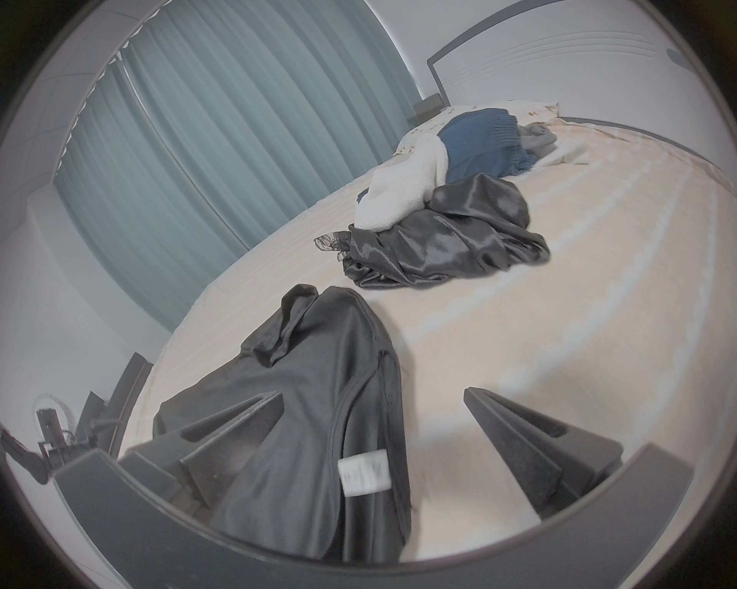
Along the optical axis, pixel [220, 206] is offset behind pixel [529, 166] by 96.3 cm.
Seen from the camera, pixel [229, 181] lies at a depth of 113.2 cm.
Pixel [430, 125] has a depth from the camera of 69.9 cm.
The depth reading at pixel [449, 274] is 18.1 cm.
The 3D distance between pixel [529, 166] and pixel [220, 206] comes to 175.6 cm.
